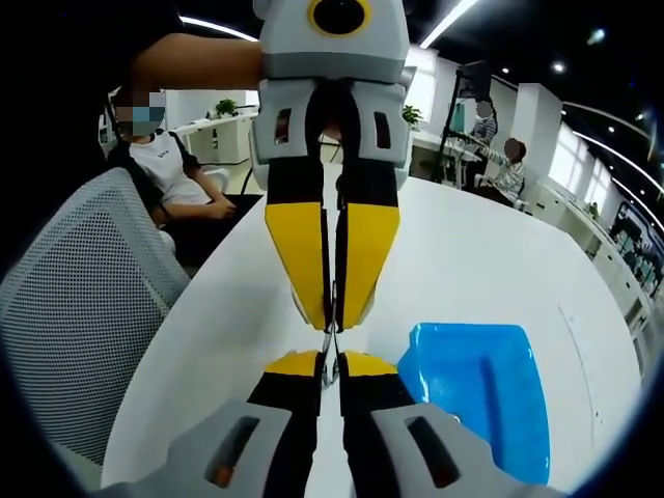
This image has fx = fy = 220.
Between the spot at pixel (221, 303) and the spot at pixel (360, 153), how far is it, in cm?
Roughly 19.3 cm.
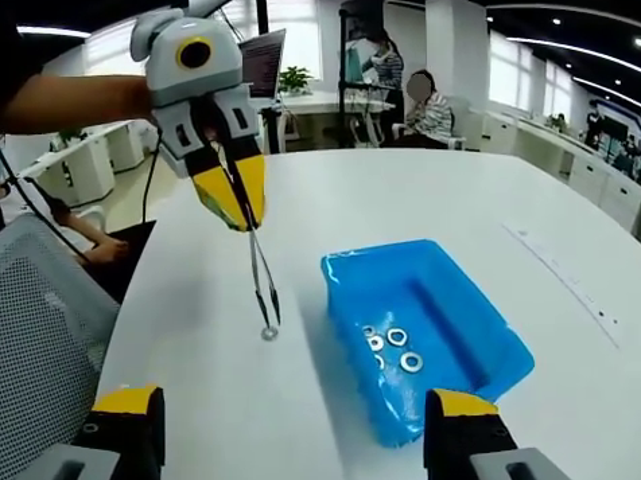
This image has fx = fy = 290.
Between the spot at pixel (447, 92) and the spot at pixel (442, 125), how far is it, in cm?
Roughly 210.9 cm.
